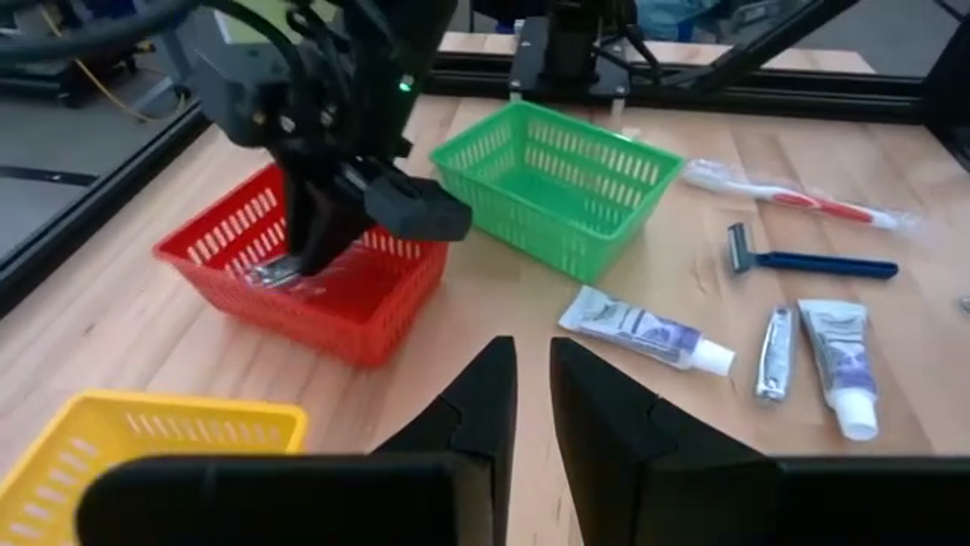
Q: What is the separation between the fingertips and the yellow slotted plastic bin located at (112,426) (metres)? No need to be exact.
A: about 0.23 meters
